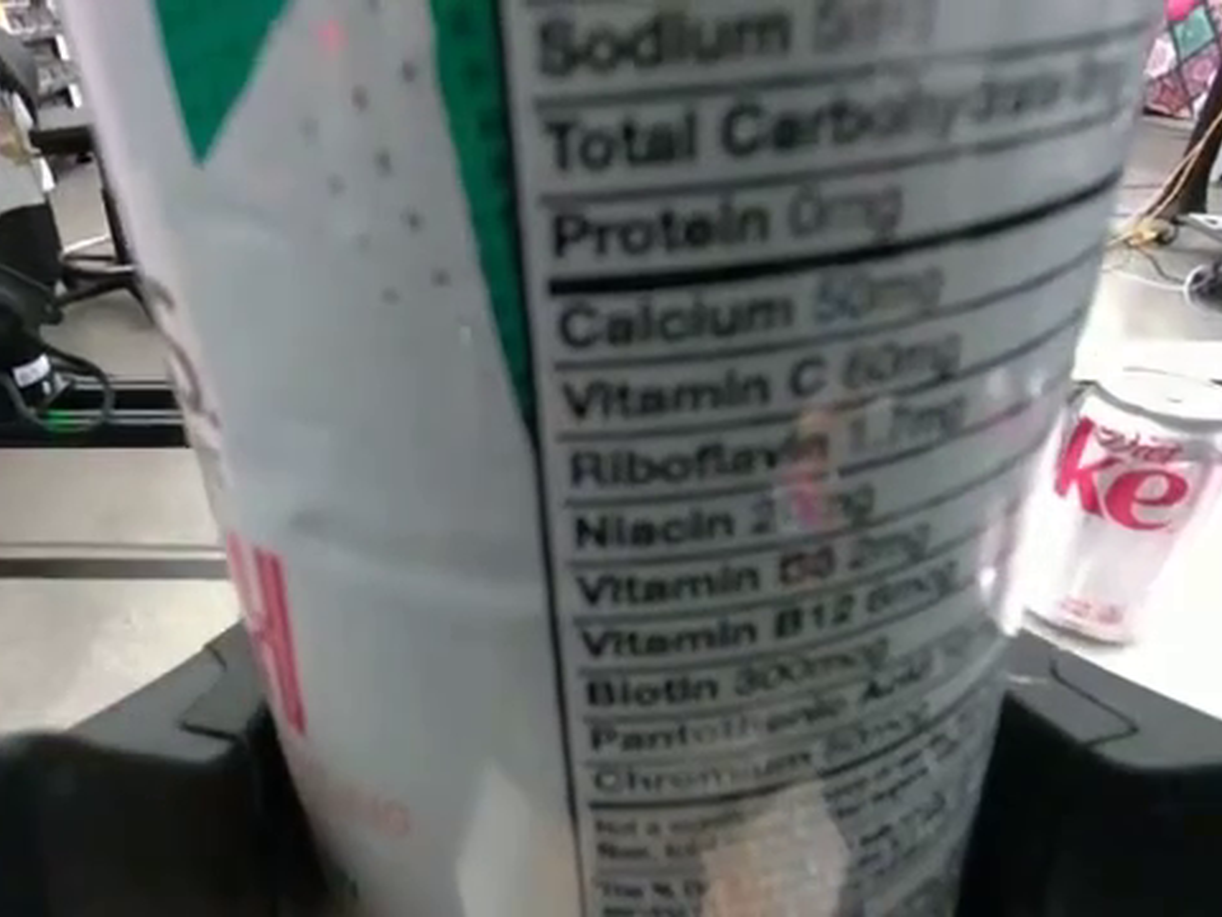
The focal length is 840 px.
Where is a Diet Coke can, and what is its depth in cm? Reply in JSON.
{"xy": [1151, 444], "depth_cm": 34.6}
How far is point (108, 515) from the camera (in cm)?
50.5
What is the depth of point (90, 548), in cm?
48.2
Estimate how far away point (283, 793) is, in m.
0.067
